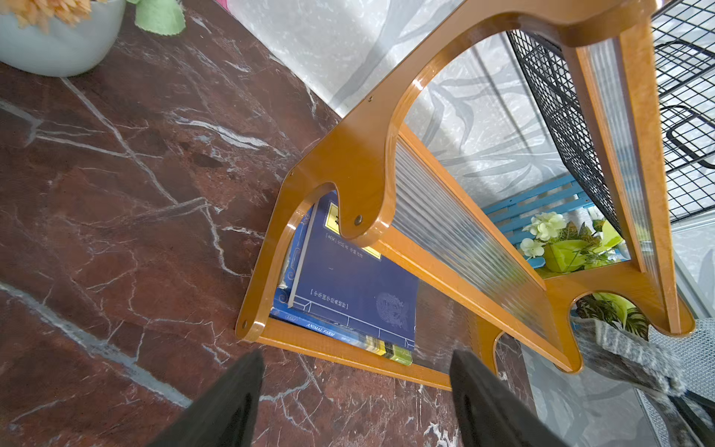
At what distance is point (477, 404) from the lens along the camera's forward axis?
76mm

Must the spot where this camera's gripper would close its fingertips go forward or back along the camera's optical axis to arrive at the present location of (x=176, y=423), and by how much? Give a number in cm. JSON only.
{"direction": "back", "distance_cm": 3.4}

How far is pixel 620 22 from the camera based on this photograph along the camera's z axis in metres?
0.09

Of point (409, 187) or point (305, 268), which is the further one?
point (305, 268)

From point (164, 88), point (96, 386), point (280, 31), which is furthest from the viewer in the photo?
point (280, 31)

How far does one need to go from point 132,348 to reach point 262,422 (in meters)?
0.12

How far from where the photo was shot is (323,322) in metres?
0.26

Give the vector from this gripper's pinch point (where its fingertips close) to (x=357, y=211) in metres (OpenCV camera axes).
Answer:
(0.001, -0.057, 0.062)

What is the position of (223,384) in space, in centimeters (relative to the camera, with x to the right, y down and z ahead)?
(-3.9, 4.5, 7.5)

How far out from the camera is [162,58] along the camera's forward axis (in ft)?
0.87

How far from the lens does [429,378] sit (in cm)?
35.7

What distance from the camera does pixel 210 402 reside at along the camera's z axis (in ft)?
0.22

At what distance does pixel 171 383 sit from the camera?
18.2cm

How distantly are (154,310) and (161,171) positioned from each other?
0.12 meters

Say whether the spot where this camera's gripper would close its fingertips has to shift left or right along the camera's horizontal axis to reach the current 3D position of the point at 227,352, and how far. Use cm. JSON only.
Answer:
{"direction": "left", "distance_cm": 11.0}

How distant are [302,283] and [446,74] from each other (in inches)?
16.42

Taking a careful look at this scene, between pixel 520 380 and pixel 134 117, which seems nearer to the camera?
pixel 134 117

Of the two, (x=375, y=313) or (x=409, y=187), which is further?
(x=375, y=313)

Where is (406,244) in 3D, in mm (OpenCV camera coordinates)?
(35, 15, 173)

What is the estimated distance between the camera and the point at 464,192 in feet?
1.02

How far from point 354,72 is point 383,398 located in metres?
0.48

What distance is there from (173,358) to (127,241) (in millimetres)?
92

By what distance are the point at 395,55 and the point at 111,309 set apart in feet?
1.54

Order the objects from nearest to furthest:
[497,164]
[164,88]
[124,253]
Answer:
[124,253] → [164,88] → [497,164]

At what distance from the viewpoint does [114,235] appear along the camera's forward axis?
189 mm

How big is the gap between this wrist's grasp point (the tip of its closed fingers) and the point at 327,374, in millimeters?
209

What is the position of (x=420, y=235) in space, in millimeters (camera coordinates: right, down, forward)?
(52, 10, 201)
